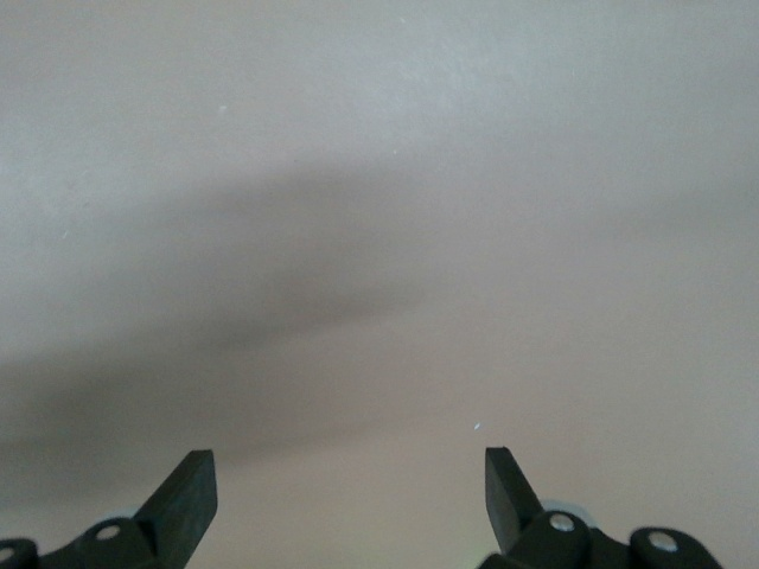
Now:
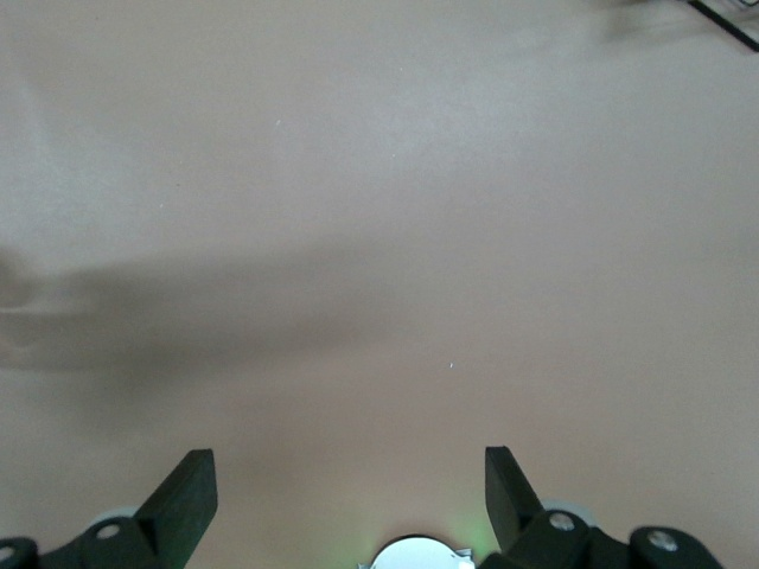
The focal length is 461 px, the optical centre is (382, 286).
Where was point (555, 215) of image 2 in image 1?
[621, 230]
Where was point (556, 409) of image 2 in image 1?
[610, 474]
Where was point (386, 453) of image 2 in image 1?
[391, 531]
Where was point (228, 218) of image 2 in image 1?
[159, 250]
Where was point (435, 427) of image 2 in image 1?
[454, 500]
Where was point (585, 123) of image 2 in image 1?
[672, 97]
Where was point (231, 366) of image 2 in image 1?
[185, 439]
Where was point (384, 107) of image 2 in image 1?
[375, 81]
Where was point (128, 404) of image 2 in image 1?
[55, 489]
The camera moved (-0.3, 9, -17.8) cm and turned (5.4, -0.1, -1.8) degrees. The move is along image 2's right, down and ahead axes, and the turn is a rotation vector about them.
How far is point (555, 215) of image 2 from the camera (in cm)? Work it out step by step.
Same point in image 1: (621, 230)
Lens distortion: small
Without the rotation = (621, 230) rotated by (-5.4, 0.1, 1.8) degrees = (621, 281)
Disparity in x = 621 - 555 = 66 px
Pixels from centre = 621 - 382 = 239 px
Depth = (focal length × move right - pixels from centre × move ahead) / disparity = (461 × (-0.3) - 239 × (-17.8)) / 66 = (-138.3 - (-4254.2)) / 66 = 4115.9 / 66 = 62.4 cm
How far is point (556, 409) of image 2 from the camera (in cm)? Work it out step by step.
Same point in image 1: (610, 474)
Lens distortion: small
Without the rotation = (610, 474) rotated by (-5.4, 0.1, 1.8) degrees = (614, 535)
Disparity in y = 535 - 409 = 126 px
Pixels from centre = 535 - 286 = 249 px
Depth = (focal length × move down - pixels from centre × move ahead) / disparity = (461 × 9 - 249 × (-17.8)) / 126 = (4149 - (-4432.2)) / 126 = 8581.2 / 126 = 68.1 cm
